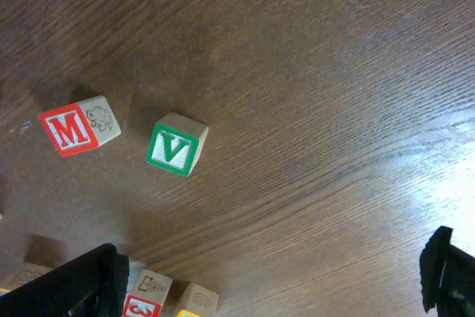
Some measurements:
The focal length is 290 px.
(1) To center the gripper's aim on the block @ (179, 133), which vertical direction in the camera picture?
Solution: up
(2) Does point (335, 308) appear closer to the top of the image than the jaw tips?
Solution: no
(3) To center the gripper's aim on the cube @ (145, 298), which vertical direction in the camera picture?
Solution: down
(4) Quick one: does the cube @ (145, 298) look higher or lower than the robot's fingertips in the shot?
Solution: lower
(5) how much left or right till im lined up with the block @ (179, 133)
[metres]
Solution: left by 0.051
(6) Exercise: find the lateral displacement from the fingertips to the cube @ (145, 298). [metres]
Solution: left by 0.098
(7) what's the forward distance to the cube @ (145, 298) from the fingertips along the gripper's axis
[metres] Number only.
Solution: 0.098
